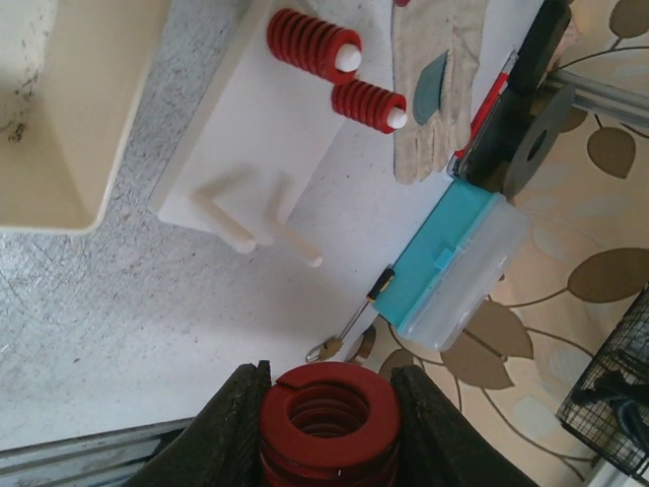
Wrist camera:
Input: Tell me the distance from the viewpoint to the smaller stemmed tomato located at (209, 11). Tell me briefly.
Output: This photo doesn't show any smaller stemmed tomato.
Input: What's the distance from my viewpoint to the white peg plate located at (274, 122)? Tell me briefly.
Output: Somewhere near 28.0 cm.
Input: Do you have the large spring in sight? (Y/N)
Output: Y.
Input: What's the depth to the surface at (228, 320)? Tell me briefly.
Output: Its depth is about 39.5 cm.
